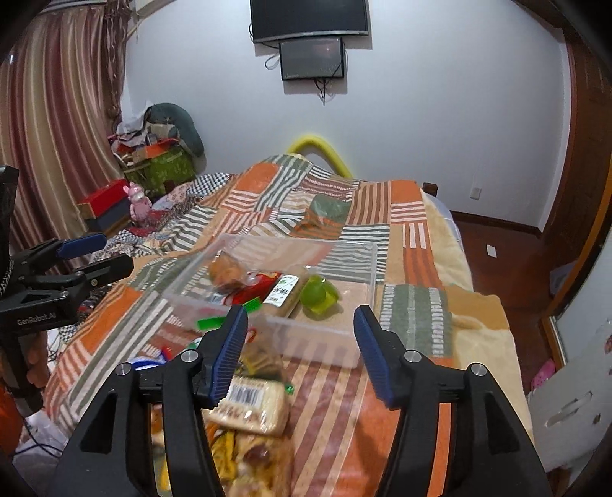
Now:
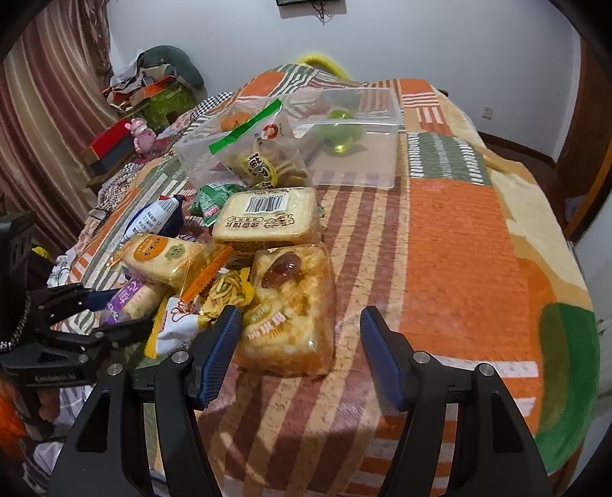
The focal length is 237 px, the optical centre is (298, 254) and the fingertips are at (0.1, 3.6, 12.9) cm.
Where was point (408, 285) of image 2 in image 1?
[346, 463]
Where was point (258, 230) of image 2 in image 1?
[238, 420]
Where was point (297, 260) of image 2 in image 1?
[266, 452]
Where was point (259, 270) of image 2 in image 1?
[240, 447]
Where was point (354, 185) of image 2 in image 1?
[322, 362]
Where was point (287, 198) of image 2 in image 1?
[262, 394]
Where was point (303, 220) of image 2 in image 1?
[272, 419]
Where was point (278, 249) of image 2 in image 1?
[254, 439]
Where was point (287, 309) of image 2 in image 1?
[259, 481]
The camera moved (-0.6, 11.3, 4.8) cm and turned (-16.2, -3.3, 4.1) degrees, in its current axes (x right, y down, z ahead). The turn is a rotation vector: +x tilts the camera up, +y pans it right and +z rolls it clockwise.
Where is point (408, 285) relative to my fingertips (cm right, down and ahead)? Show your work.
Same point in image 1: (346, 463)
Lens distortion: too large to triangulate
Depth by eye ≈ 13.7 cm
Right of the camera ≈ 6.9 cm
Down from the camera ≈ 2.0 cm
From the fingertips = (right, down, depth) − fingertips = (6.9, 2.0, 13.7) − (0.1, 3.6, 12.9) = (6.8, -1.6, 0.8) cm
If I closed now, would that point be between the fingertips? no
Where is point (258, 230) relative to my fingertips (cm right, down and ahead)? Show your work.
Same point in image 1: (238, 420)
Lens distortion: too large to triangulate
Depth by eye ≈ 15.4 cm
Right of the camera = (x − centre x) × depth / focal length = (258 − 298) × 15.4 / 237 = -2.6 cm
Down from the camera = (y − centre y) × depth / focal length = (230 − 254) × 15.4 / 237 = -1.6 cm
From the fingertips = (right, down, depth) − fingertips = (-2.6, -1.6, 15.4) − (0.1, 3.6, 12.9) = (-2.7, -5.2, 2.5) cm
If I closed now, would that point be between the fingertips? no
